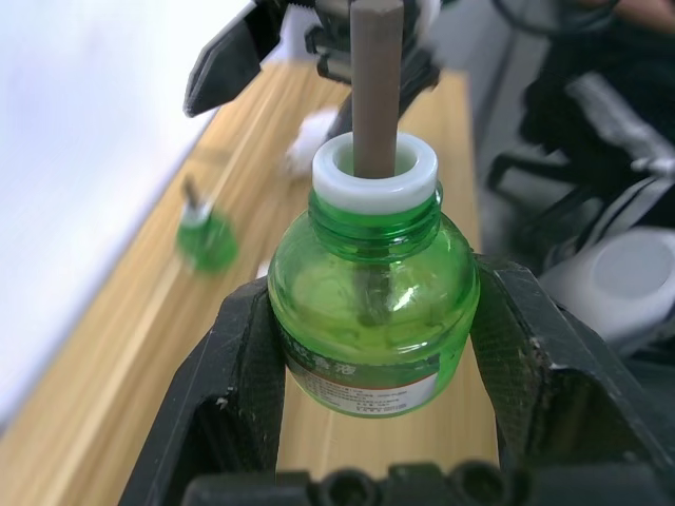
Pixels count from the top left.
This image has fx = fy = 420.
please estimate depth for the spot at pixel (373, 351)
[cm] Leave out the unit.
7.2

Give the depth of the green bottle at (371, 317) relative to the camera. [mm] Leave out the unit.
71

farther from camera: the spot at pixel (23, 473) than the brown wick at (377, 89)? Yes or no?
Yes.

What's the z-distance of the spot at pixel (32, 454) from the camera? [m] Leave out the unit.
0.219

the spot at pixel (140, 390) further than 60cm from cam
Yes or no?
No.

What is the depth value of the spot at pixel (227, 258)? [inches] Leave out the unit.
12.0

